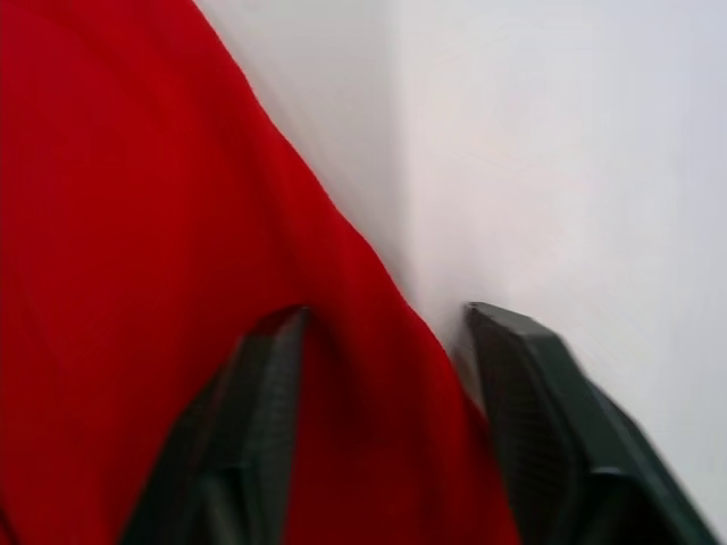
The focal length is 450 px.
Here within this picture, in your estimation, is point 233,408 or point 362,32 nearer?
point 233,408

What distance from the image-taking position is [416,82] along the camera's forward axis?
0.331ft

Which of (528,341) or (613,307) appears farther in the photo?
(613,307)

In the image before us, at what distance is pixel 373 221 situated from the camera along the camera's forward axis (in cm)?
10.1

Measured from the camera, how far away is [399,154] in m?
0.099

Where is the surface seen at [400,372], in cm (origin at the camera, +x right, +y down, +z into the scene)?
(0.7, 2.0, 8.7)

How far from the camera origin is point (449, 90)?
100 mm

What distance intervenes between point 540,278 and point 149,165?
91mm

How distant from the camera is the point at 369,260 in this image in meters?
0.092

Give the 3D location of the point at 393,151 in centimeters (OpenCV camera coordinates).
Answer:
(0.7, -2.6, 9.9)

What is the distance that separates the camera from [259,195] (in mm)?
93

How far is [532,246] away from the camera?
102 mm

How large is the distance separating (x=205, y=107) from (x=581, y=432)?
0.307 feet

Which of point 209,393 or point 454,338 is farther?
point 454,338

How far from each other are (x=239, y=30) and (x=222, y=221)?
48 mm

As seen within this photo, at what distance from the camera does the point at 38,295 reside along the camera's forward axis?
9.1 centimetres

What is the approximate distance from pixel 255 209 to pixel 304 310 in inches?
0.95

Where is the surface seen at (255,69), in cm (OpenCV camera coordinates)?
(-2.5, -4.7, 10.3)

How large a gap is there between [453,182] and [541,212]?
0.022 metres

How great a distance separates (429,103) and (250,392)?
0.239ft

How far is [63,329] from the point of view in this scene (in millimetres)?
91
